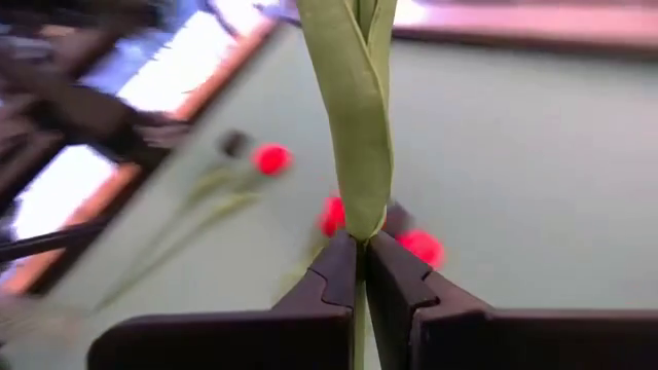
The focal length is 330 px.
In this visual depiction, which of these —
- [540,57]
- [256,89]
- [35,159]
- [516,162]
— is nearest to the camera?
[516,162]

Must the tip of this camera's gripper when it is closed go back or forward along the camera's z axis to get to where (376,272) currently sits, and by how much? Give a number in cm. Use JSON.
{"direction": "back", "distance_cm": 2.5}

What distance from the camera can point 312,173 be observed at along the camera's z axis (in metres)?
0.44

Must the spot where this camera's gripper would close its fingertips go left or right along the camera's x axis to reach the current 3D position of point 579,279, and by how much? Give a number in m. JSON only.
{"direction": "right", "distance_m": 0.185}

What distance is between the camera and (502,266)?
0.961 feet

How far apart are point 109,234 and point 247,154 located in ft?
0.88

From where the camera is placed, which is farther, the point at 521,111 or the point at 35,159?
the point at 35,159

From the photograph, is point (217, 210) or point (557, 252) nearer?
point (557, 252)

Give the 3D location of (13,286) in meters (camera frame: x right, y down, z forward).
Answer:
(-0.551, 0.174, 0.568)

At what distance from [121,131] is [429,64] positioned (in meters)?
0.51

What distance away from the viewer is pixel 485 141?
1.200ft

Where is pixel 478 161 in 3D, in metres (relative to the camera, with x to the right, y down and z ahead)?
(0.153, -0.025, 0.357)

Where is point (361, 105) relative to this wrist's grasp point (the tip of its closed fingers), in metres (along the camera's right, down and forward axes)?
(-0.003, -0.040, -0.019)

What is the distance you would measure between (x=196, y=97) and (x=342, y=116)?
67.4 cm

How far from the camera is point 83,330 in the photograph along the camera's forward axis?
0.46 meters

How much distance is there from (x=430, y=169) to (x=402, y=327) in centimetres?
32.7

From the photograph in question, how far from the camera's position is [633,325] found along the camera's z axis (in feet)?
0.12

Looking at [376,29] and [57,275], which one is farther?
[57,275]

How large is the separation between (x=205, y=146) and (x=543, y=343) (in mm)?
598

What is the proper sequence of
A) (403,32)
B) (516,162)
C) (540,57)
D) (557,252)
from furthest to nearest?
1. (403,32)
2. (540,57)
3. (516,162)
4. (557,252)

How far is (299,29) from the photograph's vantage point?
0.65 m

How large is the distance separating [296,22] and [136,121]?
1.172 ft

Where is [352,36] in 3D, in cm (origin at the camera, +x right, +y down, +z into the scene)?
(0.4, -3.9, 8.7)

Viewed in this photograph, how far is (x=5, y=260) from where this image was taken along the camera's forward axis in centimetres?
47.0

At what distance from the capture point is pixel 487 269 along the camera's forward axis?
0.974 ft

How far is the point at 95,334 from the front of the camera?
1.473ft

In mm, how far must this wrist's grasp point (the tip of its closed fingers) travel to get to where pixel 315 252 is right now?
271
